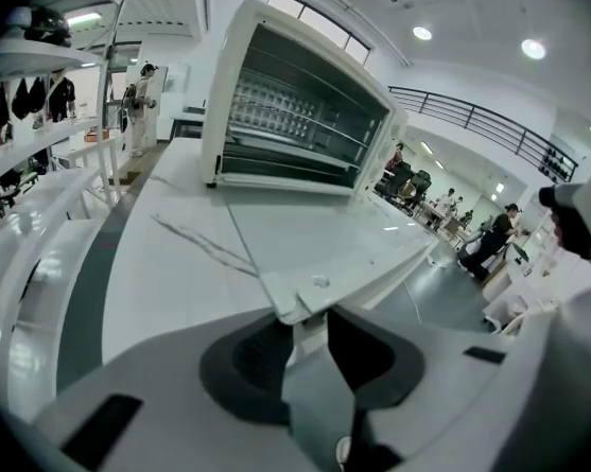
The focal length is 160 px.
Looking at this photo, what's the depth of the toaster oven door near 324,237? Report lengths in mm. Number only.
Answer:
226
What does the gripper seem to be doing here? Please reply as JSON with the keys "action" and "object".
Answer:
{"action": "opening or closing", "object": "toaster oven door"}
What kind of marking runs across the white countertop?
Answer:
Grey marble-like veins
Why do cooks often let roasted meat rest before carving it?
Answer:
So it keeps its juices
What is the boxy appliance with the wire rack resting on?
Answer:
A white marble-look countertop
